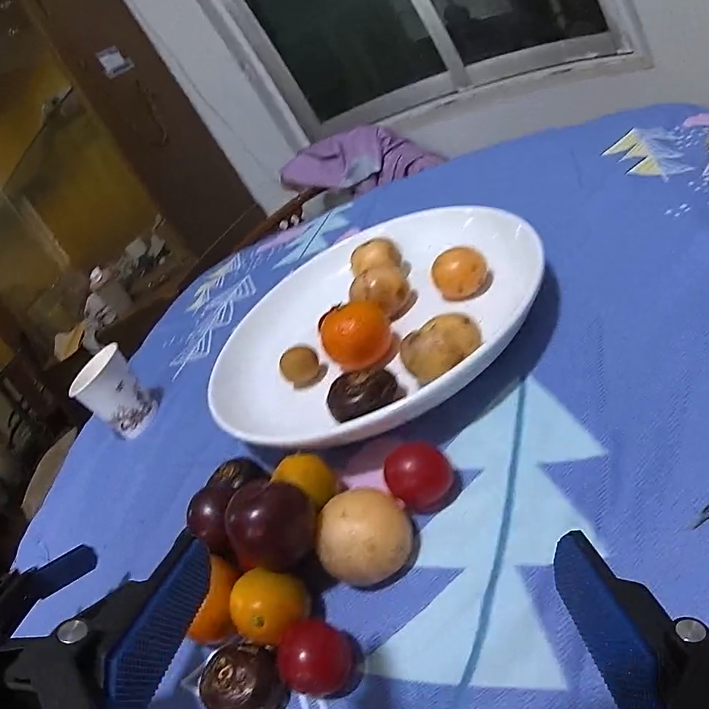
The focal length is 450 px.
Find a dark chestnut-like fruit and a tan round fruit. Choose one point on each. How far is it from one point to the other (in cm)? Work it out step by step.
Dark chestnut-like fruit: pixel (241, 688), depth ≈ 16.1 cm
Tan round fruit: pixel (363, 529), depth ≈ 18.5 cm
Difference across the image ≈ 8.8 cm
Depth difference = 18.5 - 16.1 = 2.4 cm
Straight-line distance = √(difference across the image² + depth difference²) = √(8.8² + 2.4²) = 9.1 cm
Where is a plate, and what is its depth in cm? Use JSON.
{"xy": [257, 407], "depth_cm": 31.1}
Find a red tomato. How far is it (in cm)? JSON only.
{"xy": [314, 655], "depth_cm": 15.5}
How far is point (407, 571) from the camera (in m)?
0.193
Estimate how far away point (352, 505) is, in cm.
19.3
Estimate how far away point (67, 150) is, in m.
1.029
